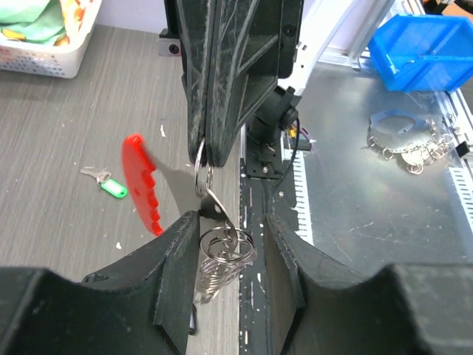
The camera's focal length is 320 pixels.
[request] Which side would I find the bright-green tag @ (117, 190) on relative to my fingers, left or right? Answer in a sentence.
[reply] To grasp the bright-green tag @ (117, 190), the jaws have to slide left.
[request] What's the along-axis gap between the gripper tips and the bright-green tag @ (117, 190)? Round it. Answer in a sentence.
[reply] Along where the gripper points, the separation between its tips and the bright-green tag @ (117, 190) is 10 inches.
